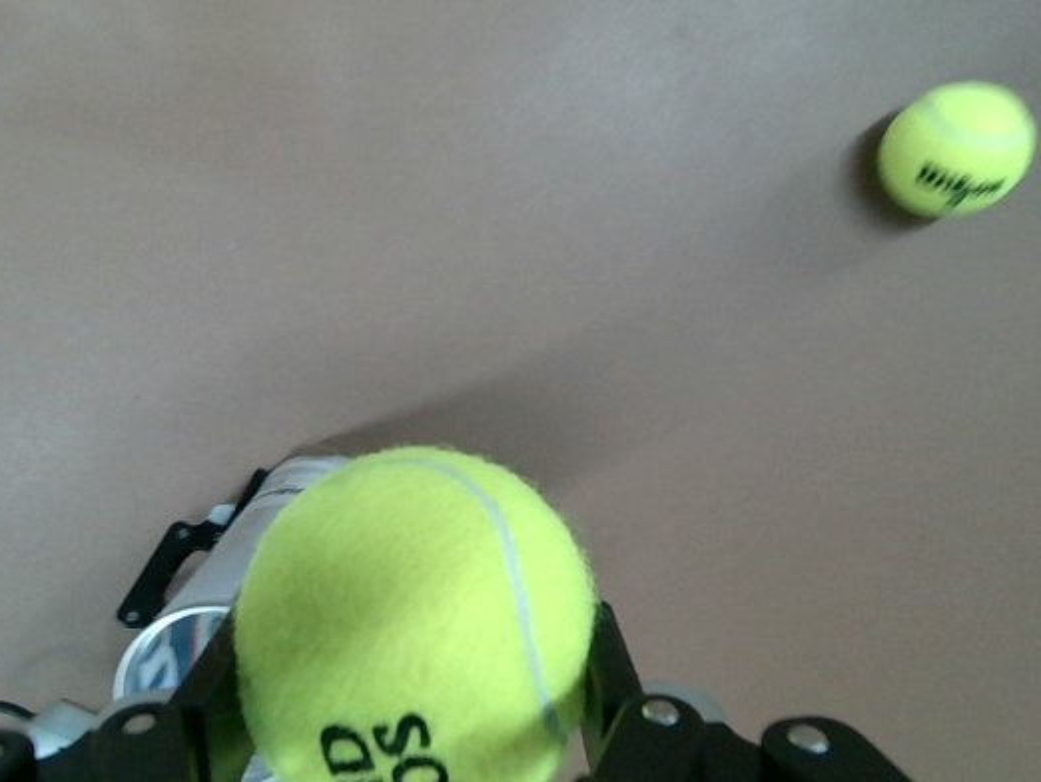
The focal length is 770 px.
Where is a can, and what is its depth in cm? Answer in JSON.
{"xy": [158, 659], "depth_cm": 29.7}
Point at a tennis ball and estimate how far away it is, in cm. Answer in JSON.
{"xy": [415, 605], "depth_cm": 11.7}
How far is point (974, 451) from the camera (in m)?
0.470
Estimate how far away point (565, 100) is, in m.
0.438
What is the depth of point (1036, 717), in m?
0.497
